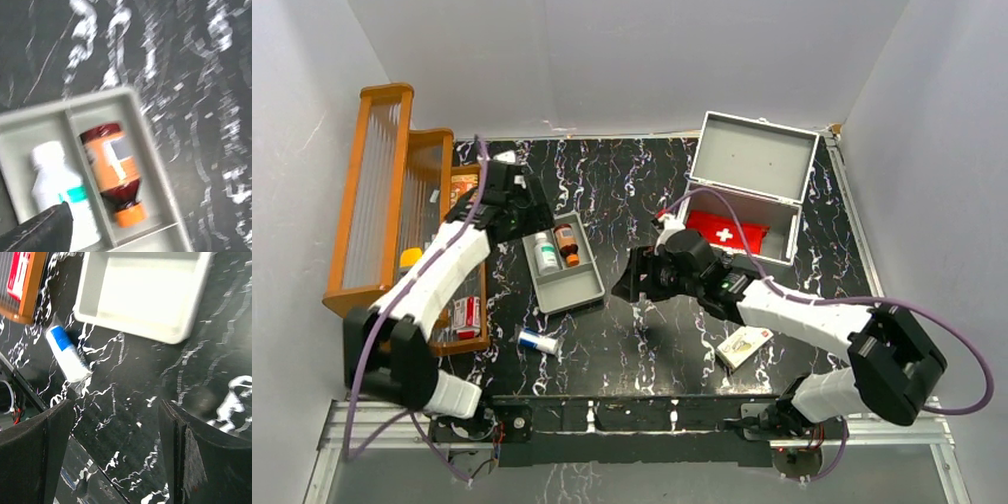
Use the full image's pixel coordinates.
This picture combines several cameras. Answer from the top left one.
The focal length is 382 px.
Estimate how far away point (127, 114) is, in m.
0.410
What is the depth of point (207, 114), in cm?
45.0
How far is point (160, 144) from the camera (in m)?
0.422
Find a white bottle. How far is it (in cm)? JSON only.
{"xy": [58, 194], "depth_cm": 33.3}
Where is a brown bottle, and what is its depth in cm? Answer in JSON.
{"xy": [113, 169], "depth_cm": 35.4}
